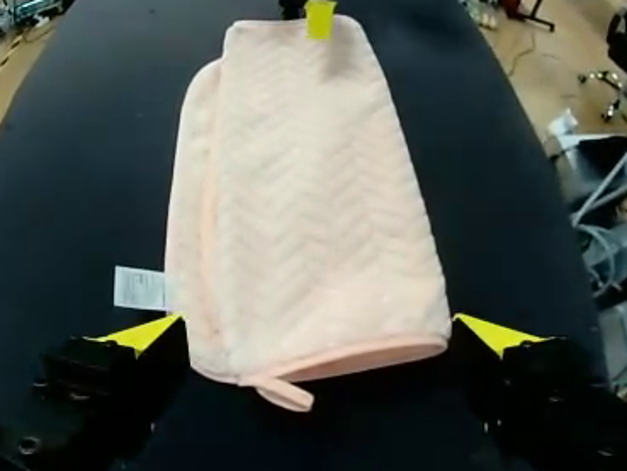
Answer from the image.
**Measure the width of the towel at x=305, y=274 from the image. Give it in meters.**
0.203

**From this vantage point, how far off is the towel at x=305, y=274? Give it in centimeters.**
23.0

